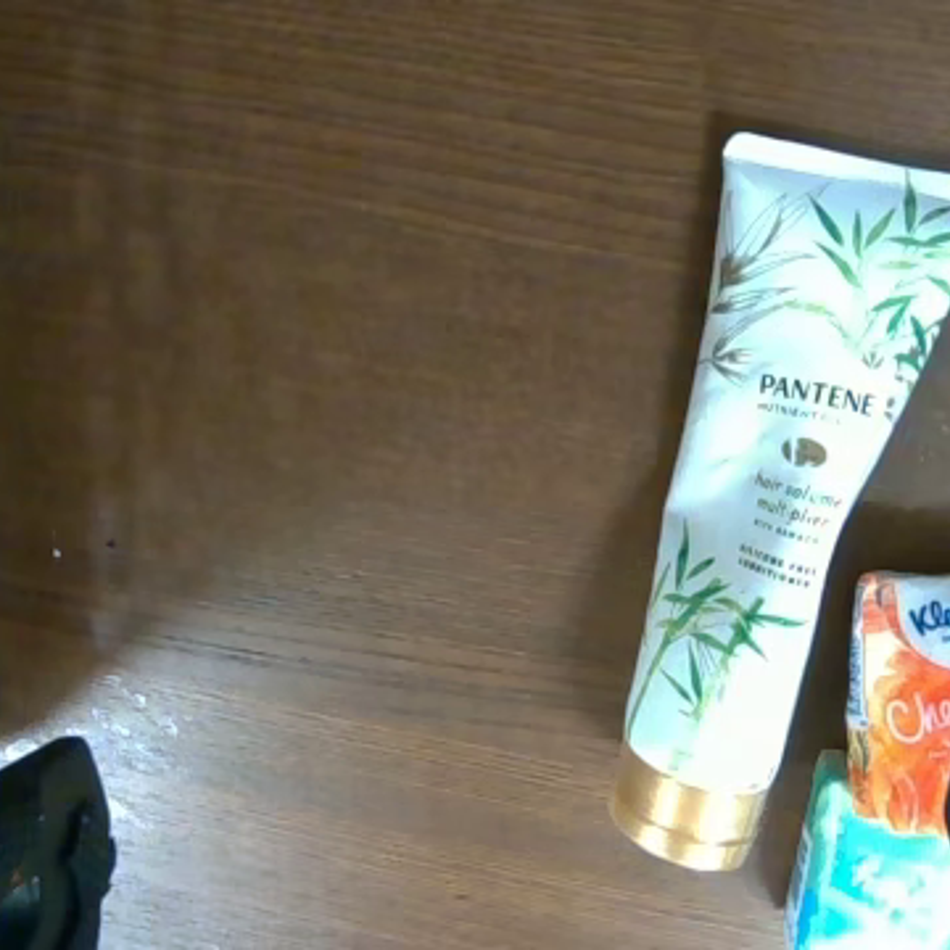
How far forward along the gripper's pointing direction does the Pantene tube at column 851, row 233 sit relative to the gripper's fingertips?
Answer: 169 mm
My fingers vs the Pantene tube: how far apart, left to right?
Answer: 87 mm to the right
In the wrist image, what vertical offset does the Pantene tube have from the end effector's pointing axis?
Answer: 29 mm up
